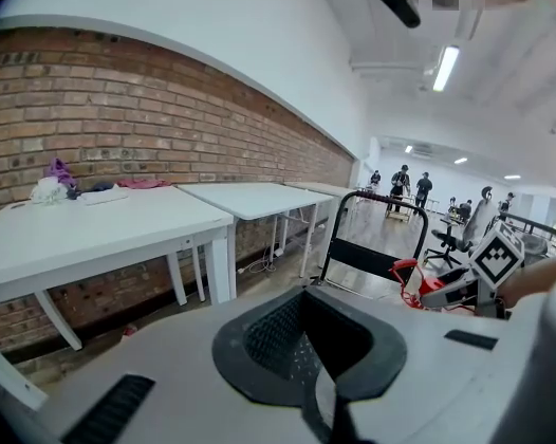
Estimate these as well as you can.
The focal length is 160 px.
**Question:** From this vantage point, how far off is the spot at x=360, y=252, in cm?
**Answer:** About 83.6 centimetres from the camera.

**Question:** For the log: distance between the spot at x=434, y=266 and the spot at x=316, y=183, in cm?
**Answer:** About 198.6 centimetres.

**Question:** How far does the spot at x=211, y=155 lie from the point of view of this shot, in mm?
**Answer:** The depth is 914 millimetres.

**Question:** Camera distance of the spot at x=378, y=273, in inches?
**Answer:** 30.9 inches from the camera.

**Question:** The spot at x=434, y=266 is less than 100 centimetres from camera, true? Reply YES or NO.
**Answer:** NO.

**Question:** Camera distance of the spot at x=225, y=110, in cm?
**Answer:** Somewhere near 86.0 centimetres.

